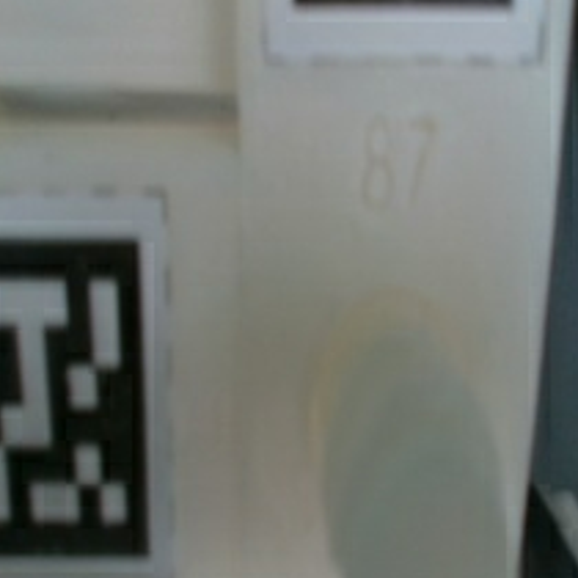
<question>Find the depth of the point at (543,425).
[A] 10.7 cm
[B] 15.6 cm
[C] 7.3 cm</question>
<answer>B</answer>
<question>Range to the point at (546,439)?
[A] 7.7 cm
[B] 3.8 cm
[C] 15.7 cm</question>
<answer>C</answer>
<question>Distance of the point at (568,136) from the lens?
[A] 29.7 cm
[B] 14.1 cm
[C] 62.6 cm
[D] 131.9 cm</question>
<answer>B</answer>
<question>Distance of the point at (573,232) relative to the point at (557,232)?</question>
<answer>0.6 cm</answer>
<question>how far between the point at (543,425) and the point at (546,439)</question>
<answer>0.4 cm</answer>
<question>Can you tell how far the point at (540,441) is from the camera?
[A] 15.7 cm
[B] 27.1 cm</question>
<answer>A</answer>
<question>How far apart, point to point, are the point at (568,136) and the point at (540,441)?
[A] 10.0 cm
[B] 16.6 cm
[C] 6.1 cm</question>
<answer>C</answer>
<question>What's the distance to the point at (573,232) from the camera position?
[A] 14.6 cm
[B] 26.6 cm
[C] 48.2 cm
[D] 87.6 cm</question>
<answer>A</answer>
